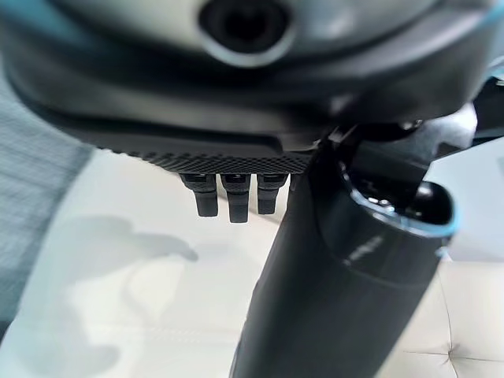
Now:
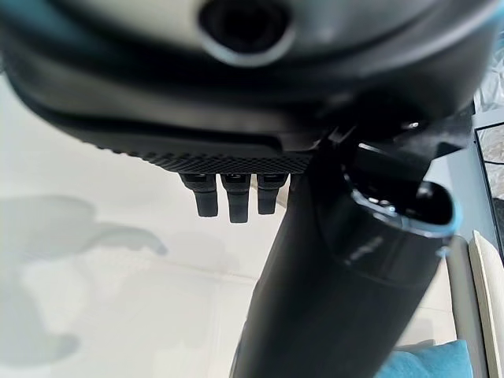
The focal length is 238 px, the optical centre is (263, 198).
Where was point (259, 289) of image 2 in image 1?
on the gripper
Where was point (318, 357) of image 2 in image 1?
on the gripper
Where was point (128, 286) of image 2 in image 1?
[193, 358]
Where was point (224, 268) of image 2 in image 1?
hidden
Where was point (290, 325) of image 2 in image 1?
on the gripper
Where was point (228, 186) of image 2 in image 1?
on the gripper
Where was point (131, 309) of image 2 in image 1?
out of view
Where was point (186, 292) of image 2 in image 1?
hidden
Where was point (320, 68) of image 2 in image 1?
on the gripper
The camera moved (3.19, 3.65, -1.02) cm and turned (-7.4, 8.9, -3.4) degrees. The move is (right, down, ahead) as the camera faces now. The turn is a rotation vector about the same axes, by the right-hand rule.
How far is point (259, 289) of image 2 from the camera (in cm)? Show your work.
Match in image 1: it moves with the camera, so can't triangulate
Depth by eye: about 9.7 cm
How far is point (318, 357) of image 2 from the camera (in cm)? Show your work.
Match in image 1: it moves with the camera, so can't triangulate
Depth by eye: about 7.3 cm
